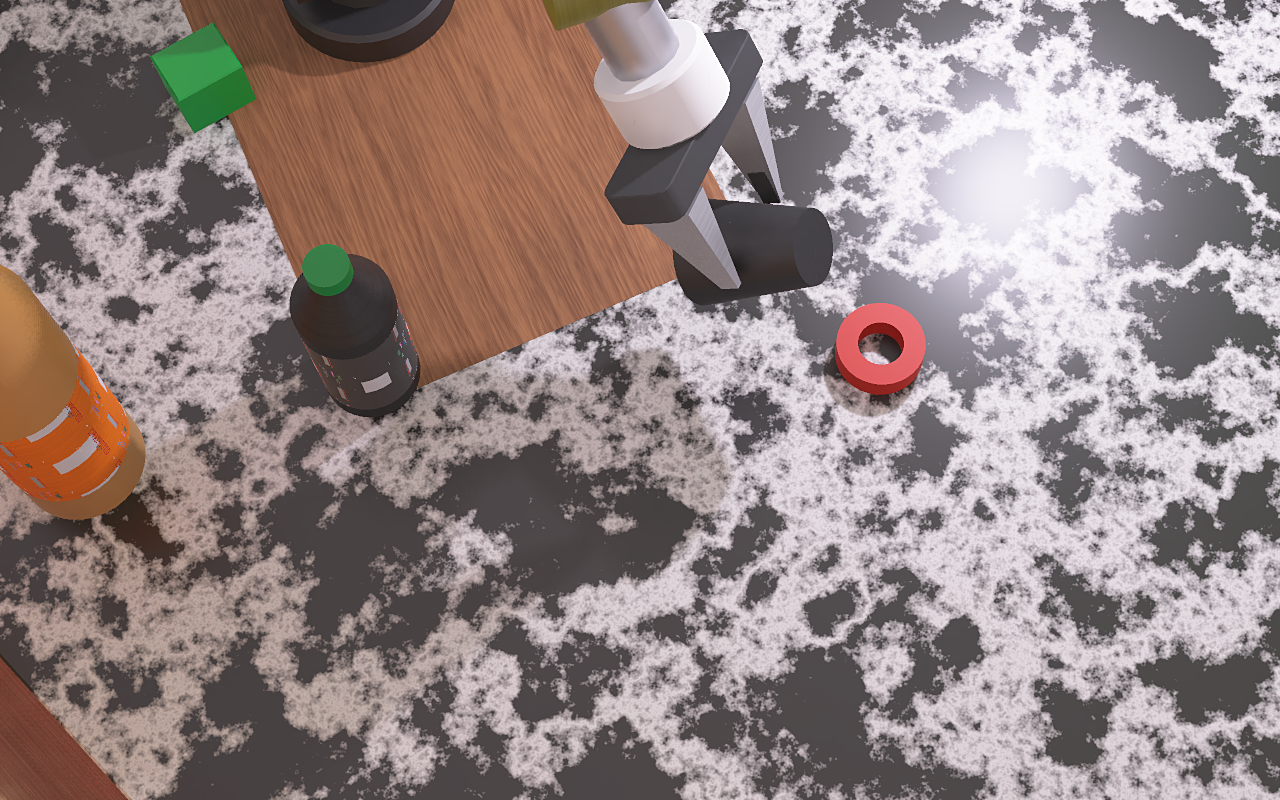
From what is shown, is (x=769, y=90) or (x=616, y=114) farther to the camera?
(x=769, y=90)

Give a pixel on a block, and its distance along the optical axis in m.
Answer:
[203, 77], 1.426 m

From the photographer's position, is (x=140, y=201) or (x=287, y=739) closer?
(x=287, y=739)

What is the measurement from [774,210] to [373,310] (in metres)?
0.266

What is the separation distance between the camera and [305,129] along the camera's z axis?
1462mm

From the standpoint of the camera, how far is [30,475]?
4.164ft

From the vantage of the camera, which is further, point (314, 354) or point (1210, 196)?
point (1210, 196)

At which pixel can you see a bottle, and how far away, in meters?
(354, 332), 1.255 meters

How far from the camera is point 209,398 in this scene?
1385 millimetres

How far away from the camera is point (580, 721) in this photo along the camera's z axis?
50.78 inches

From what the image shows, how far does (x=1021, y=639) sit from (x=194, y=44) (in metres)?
0.731

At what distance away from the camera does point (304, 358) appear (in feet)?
4.573

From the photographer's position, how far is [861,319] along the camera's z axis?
4.485 feet

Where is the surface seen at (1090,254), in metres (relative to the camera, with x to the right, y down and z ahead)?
(0.323, -0.104, 1.399)

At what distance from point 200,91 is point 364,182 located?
135 mm

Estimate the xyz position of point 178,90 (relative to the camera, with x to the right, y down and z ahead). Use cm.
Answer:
(-33.6, -22.5, 142.2)

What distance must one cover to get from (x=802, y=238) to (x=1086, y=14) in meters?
0.373

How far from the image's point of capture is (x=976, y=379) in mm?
1368

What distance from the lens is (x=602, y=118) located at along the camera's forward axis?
145.6 cm
